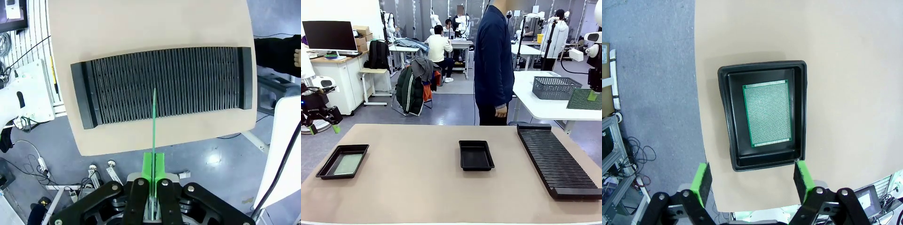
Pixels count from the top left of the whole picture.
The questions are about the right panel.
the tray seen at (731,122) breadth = 13.1 cm
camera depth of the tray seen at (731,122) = 27.2 cm
